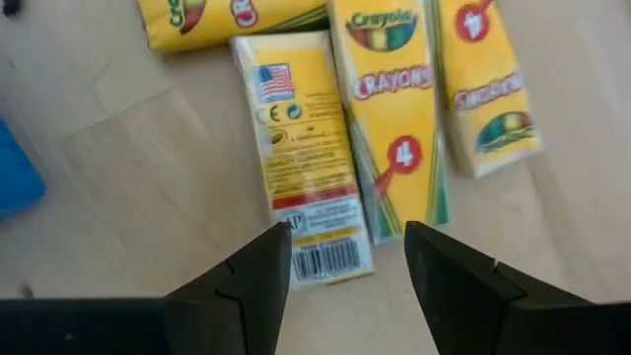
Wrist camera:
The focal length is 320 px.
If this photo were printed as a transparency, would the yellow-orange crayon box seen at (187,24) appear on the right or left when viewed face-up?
left
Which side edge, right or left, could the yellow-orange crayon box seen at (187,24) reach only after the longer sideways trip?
right
